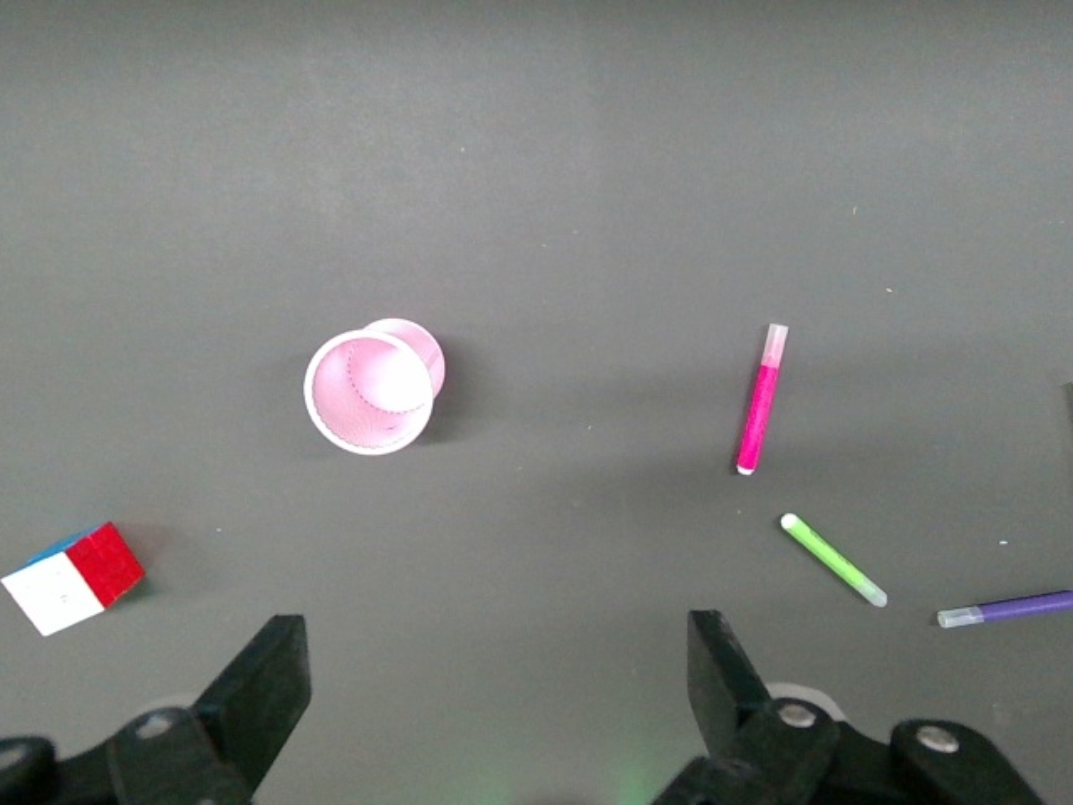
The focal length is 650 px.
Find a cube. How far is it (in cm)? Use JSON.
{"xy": [72, 579], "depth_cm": 52.9}
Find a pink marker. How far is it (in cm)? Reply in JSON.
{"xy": [777, 334], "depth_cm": 54.1}
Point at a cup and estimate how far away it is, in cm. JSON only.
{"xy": [374, 381], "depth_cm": 54.5}
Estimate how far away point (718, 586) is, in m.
0.607
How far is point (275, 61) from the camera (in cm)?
48.7
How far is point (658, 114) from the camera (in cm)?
50.2
